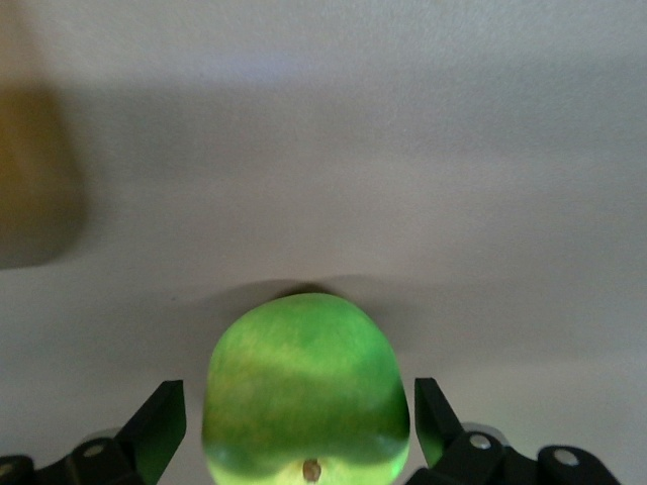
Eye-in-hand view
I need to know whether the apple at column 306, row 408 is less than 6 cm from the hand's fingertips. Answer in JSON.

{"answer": true}

